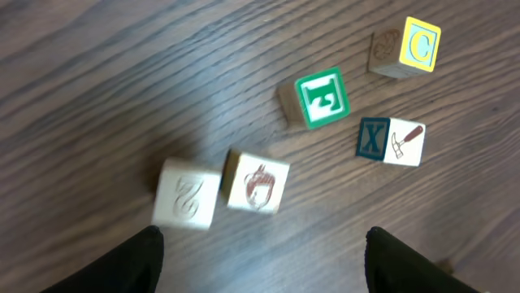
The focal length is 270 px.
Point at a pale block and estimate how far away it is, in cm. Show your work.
Pixel: (188, 181)
Endpoints: (158, 190), (215, 201)
Size in pixels = sqrt((215 - 158)^2 + (201 - 190)^2) = 58 px
True size: about 3.0 cm
Distance from the camera = focal length * true size / size in pixels = 270 * 3.0 / 58 = 14.0 cm
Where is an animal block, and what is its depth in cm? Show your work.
Pixel: (405, 43)
Endpoints: (399, 77), (410, 17)
Size in pixels = sqrt((410 - 399)^2 + (77 - 17)^2) = 61 px
True size: about 4.0 cm
Distance from the camera = focal length * true size / size in pixels = 270 * 4.0 / 61 = 17.7 cm
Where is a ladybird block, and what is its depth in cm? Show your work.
Pixel: (255, 174)
Endpoints: (247, 209), (260, 157)
Size in pixels = sqrt((260 - 247)^2 + (209 - 157)^2) = 54 px
True size: about 3.0 cm
Distance from the camera = focal length * true size / size in pixels = 270 * 3.0 / 54 = 15.0 cm
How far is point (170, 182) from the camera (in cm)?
13.3
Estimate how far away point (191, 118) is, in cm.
16.2
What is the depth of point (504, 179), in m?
0.249
